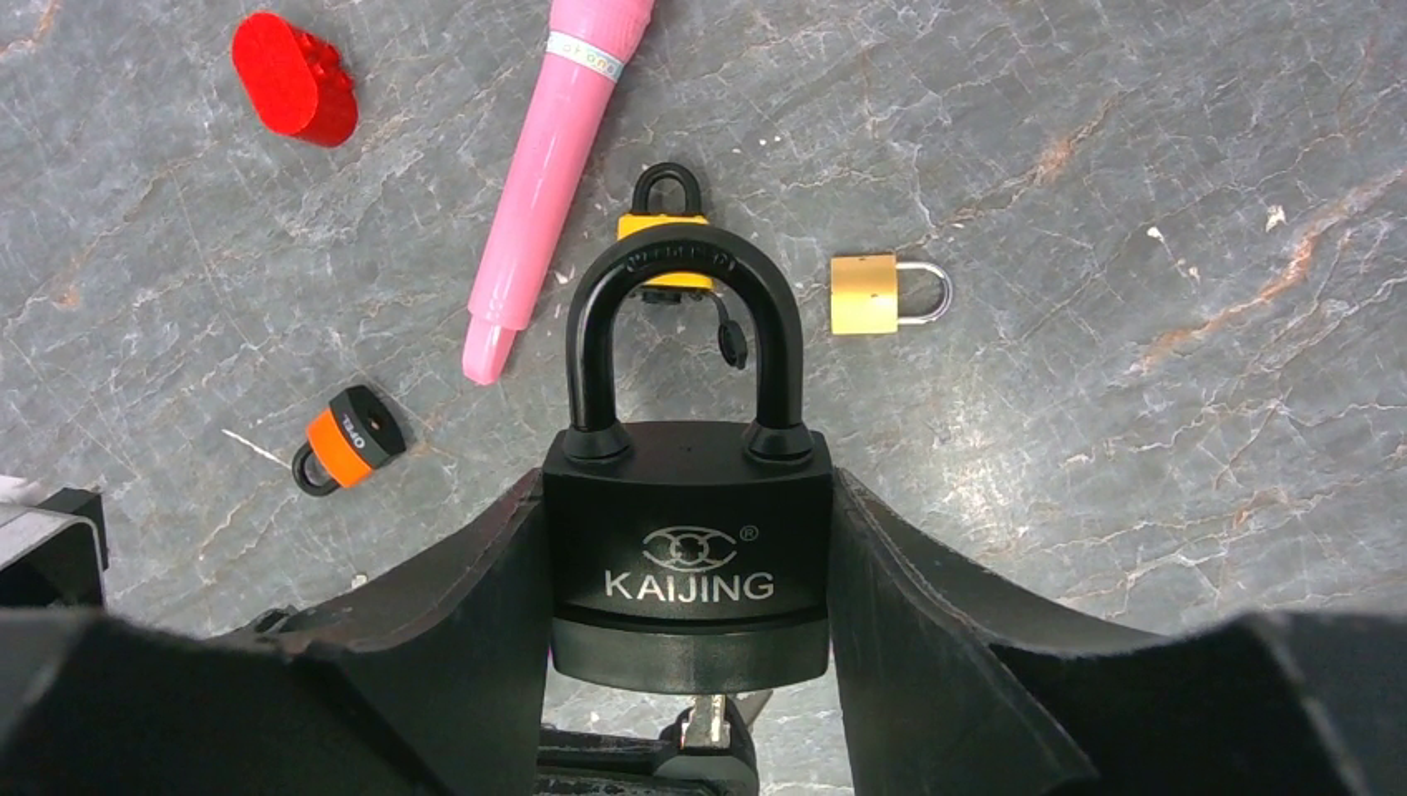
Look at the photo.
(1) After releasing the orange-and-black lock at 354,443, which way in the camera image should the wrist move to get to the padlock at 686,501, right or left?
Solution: Right
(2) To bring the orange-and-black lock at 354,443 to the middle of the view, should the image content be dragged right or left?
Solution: Right
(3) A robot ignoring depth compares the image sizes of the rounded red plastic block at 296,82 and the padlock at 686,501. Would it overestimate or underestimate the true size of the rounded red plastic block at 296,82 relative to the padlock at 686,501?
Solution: Underestimate
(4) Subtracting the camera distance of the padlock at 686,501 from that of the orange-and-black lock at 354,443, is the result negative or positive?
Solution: Positive
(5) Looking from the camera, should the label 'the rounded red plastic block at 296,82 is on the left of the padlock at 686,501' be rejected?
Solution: No
